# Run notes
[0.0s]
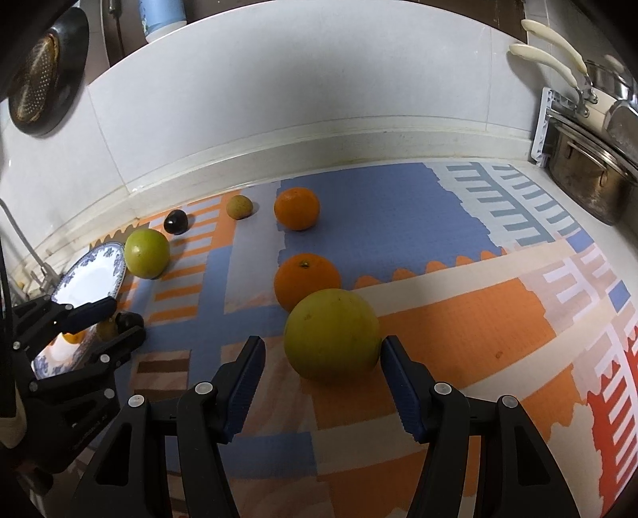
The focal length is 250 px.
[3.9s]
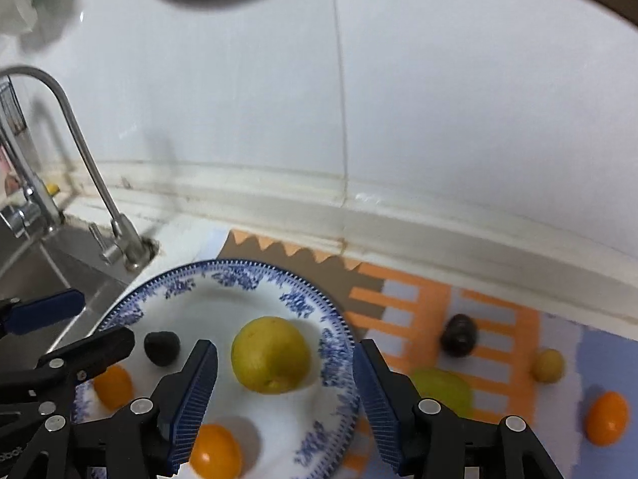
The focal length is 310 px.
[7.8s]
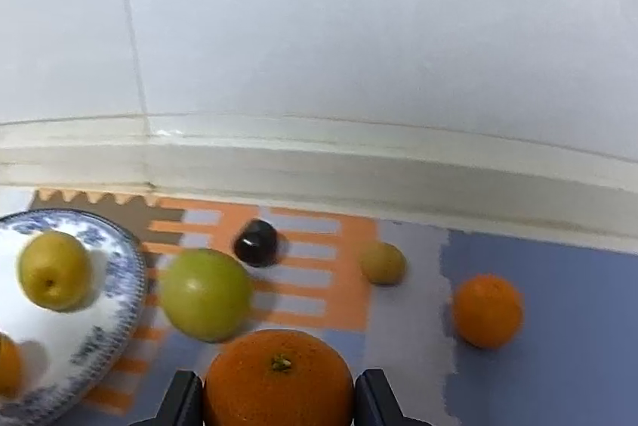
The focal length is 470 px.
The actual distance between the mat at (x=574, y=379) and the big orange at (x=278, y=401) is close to 198 millimetres.
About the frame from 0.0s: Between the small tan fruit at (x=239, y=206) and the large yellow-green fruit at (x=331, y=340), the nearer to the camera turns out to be the large yellow-green fruit.
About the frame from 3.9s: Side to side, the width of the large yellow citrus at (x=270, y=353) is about 47 millimetres.
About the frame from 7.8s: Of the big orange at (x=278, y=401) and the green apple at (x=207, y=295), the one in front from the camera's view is the big orange.
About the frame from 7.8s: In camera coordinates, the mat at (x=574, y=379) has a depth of 212 millimetres.
